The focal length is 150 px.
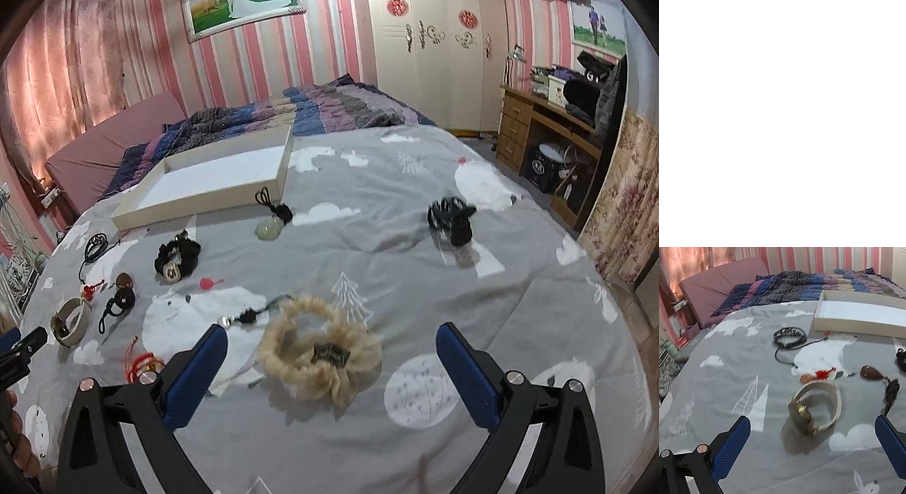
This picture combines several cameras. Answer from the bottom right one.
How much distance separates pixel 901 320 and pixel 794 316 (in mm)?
316

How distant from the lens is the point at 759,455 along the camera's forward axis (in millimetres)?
166

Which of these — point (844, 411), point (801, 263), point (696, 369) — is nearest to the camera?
point (844, 411)

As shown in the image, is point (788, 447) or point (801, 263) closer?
point (788, 447)

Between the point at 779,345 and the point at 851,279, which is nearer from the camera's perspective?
the point at 779,345

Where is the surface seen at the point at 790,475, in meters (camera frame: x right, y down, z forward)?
(0.003, 0.117, 0.142)

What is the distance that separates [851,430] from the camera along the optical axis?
16.3 cm

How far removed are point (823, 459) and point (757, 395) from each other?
0.14m

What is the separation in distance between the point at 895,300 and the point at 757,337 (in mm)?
472

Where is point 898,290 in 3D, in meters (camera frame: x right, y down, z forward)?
(1.203, -0.906, 1.129)

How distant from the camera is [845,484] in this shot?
119 millimetres

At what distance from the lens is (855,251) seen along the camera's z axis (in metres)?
1.89

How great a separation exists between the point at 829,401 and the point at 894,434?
5.31 inches

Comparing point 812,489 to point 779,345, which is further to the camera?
point 779,345

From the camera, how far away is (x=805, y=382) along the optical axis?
0.23m

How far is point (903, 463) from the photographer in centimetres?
5.0

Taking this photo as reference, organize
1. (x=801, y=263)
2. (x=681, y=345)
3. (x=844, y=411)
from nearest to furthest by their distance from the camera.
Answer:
(x=844, y=411), (x=681, y=345), (x=801, y=263)

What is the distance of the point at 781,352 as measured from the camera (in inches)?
11.88

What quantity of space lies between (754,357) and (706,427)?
0.536 feet

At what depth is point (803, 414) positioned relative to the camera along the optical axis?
15.6 centimetres

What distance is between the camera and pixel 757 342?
1.133ft

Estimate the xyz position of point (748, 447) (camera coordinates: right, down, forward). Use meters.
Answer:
(-0.048, 0.097, 0.177)

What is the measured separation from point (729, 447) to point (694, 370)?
11.98 inches
